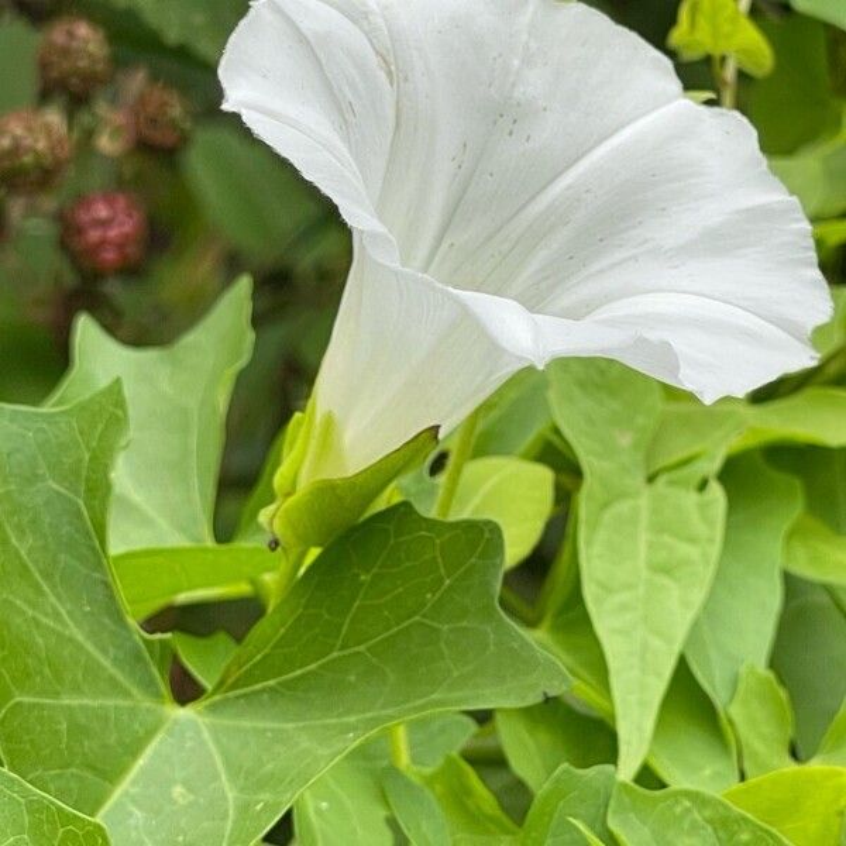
(1) Length of the green sepal at x=334, y=494? Use millimetres.
Solution: approx. 20 millimetres
(2) Could you tell me how long the green leaf at x=635, y=537 is in the real world? Use millimetres.
Solution: approx. 47 millimetres
(3) Could you tell me the width of the unripe blackberry at x=106, y=233? Use millimetres.
Solution: approx. 13 millimetres
(4) Am I right that the green sepal at x=334, y=494 is wider than 30 millimetres? Answer yes or no.
Solution: no
(5) Give me the depth of the lobed leaf at x=165, y=420. Use millimetres.
Solution: approx. 290 millimetres
